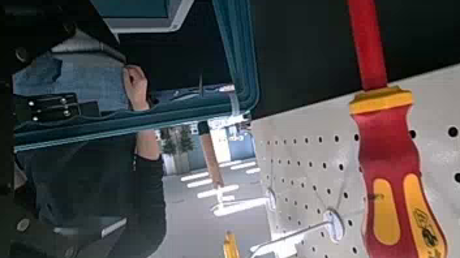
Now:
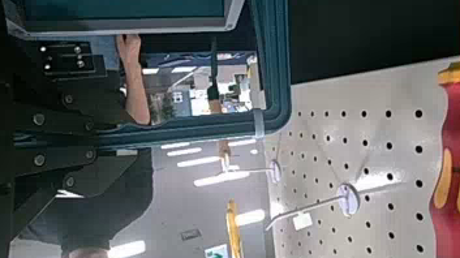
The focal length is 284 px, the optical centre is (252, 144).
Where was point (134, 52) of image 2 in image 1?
[142, 92]
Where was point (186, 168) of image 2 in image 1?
[206, 199]
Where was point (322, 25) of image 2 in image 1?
[296, 56]
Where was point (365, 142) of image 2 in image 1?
[341, 167]
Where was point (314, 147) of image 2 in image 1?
[300, 174]
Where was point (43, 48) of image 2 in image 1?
[31, 103]
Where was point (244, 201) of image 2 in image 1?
[264, 229]
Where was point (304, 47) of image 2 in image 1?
[283, 77]
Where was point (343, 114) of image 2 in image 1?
[320, 139]
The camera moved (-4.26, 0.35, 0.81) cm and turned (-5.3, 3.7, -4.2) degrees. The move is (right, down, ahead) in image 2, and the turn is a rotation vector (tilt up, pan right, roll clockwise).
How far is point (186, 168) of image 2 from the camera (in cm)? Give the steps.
Same point in image 1: (206, 199)
Lens distortion: small
Corrected for the turn = (206, 199) rotated by (5.3, -3.7, 4.2) degrees = (185, 169)
Shift in x = 185 - 186 = -1 px, too small to triangulate
Depth by eye ≈ 390.5 cm
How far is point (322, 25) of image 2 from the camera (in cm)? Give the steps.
Same point in image 1: (296, 56)
Lens distortion: small
Corrected for the turn = (296, 56) rotated by (5.3, -3.7, 4.2) degrees = (286, 30)
Shift in x = 286 - 322 = -36 px
Pixels from centre = 286 - 252 = 34 px
Depth = (focal length · move right - pixels from centre · move ahead) / shift = (284 · (-4.26) - 34 · 0.81) / (-36) = (-1209.84 - 27.54) / (-36) = -1237.38 / (-36) = 34.4 cm
